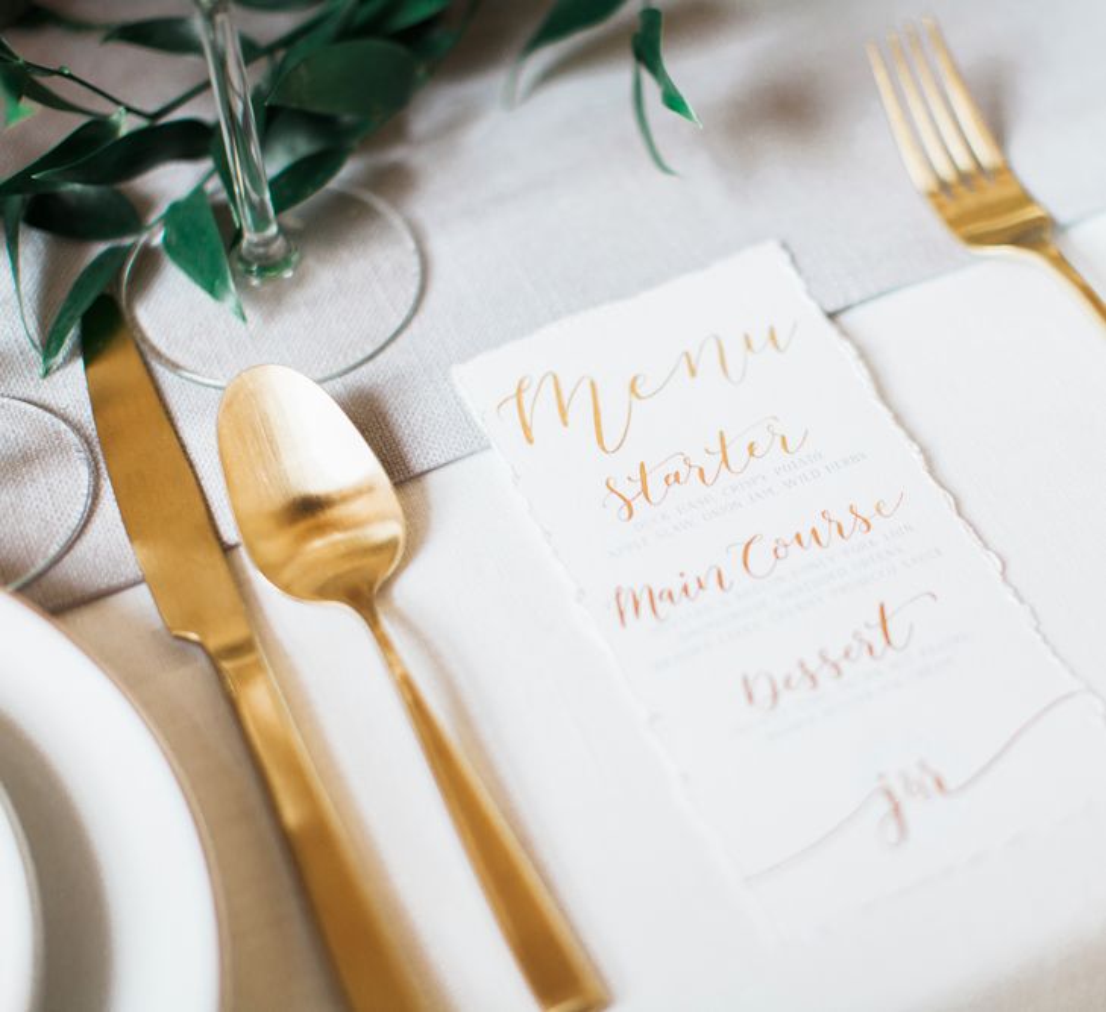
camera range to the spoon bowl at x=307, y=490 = 436 mm
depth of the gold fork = 503 mm
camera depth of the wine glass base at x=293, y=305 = 490 mm
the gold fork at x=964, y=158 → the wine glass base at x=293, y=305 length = 179 mm
